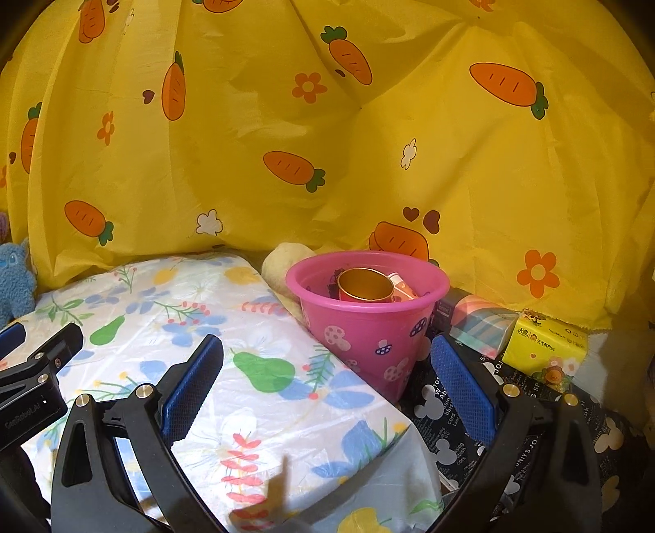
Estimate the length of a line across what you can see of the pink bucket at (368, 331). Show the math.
Actual size ≈ 22.7 cm
Edge pixels: (294, 264), (423, 340)
Size in the image = √((423 − 294)² + (340 − 264)²) = 150 px
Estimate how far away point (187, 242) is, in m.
0.519
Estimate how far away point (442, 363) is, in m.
0.095
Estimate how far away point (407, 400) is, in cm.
44.6
